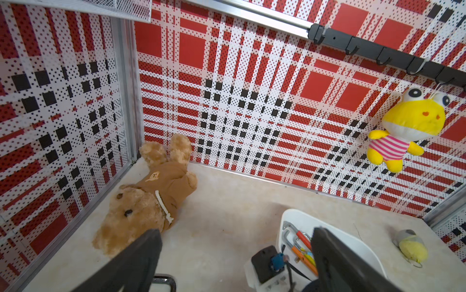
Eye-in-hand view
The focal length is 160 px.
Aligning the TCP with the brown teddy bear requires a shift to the left.
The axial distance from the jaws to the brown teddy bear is 17.4 cm.
